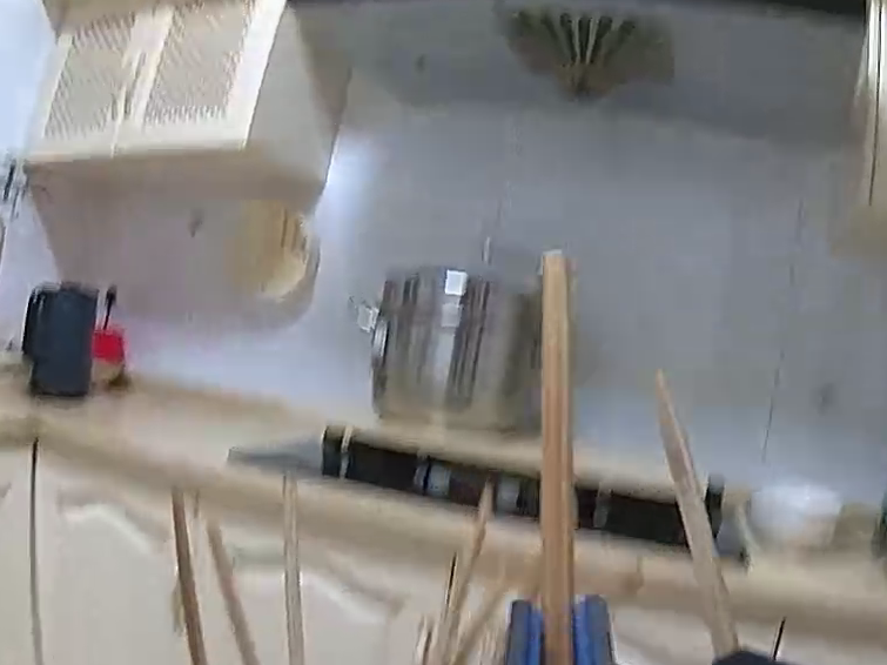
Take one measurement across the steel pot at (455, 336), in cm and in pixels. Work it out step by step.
Actual size ≈ 24.3 cm
Edge pixels: (446, 268), (446, 424)
Apparent size = 424 − 268 = 156 px
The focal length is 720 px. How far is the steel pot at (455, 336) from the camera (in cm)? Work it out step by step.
Depth = focal length × actual size ÷ apparent size = 720 × 24.3 ÷ 156 = 112.2 cm
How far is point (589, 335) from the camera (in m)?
1.41
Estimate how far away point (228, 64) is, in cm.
120.8
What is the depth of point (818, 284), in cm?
130.4
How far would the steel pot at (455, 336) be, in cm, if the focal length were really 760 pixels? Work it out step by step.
Depth = focal length × actual size ÷ apparent size = 760 × 24.3 ÷ 156 = 118.4 cm
